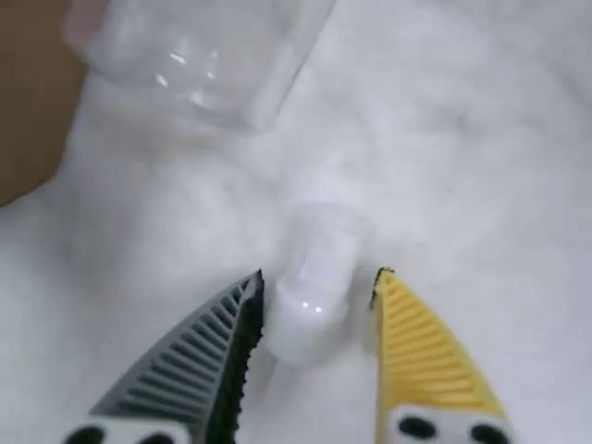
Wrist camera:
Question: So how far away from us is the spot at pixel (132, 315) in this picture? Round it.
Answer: 6 inches

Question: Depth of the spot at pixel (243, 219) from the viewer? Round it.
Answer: 6 inches

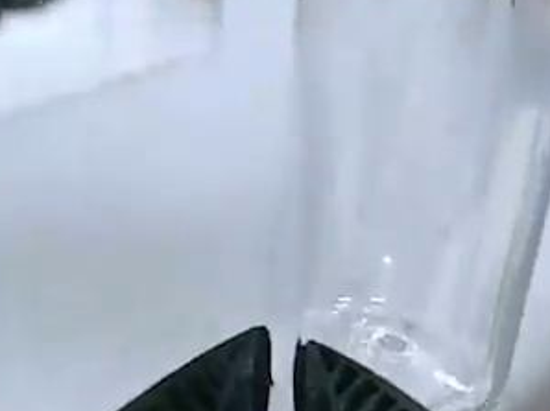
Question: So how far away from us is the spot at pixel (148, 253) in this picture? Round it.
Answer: 14 inches

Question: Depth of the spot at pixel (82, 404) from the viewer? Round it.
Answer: 11 inches

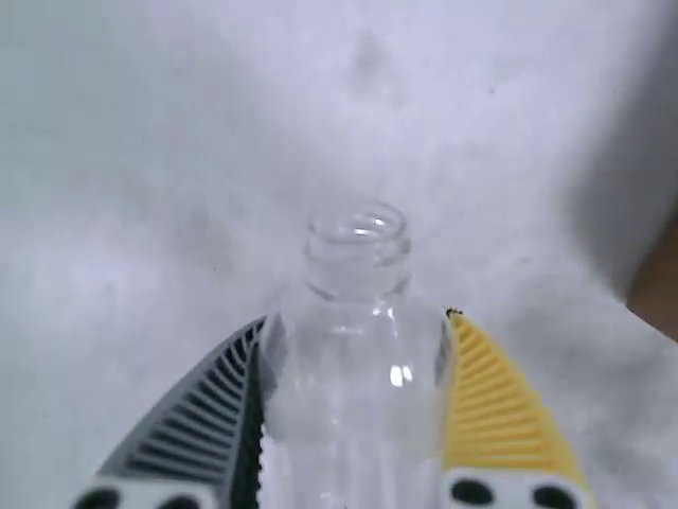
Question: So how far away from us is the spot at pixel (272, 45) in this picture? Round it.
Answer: 5 inches

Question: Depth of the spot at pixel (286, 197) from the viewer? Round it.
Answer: 6 inches

